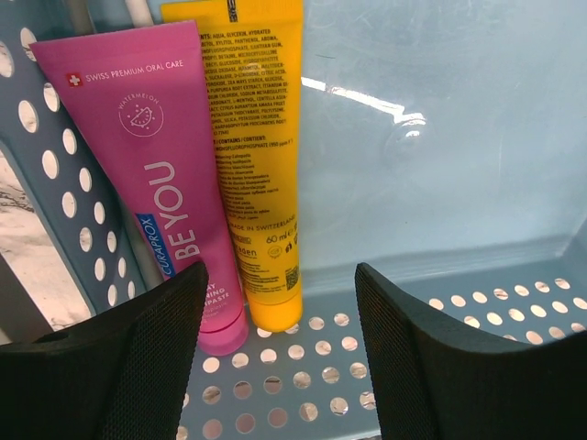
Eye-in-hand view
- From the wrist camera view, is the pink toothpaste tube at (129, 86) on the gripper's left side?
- Yes.
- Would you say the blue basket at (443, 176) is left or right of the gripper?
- Right.
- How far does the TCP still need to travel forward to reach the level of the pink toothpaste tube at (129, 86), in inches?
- About 0.7 in.
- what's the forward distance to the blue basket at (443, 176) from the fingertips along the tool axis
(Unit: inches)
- About 2.1 in.
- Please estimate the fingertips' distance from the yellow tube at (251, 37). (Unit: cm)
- About 8.7 cm.
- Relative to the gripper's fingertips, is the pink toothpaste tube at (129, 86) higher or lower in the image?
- Higher.
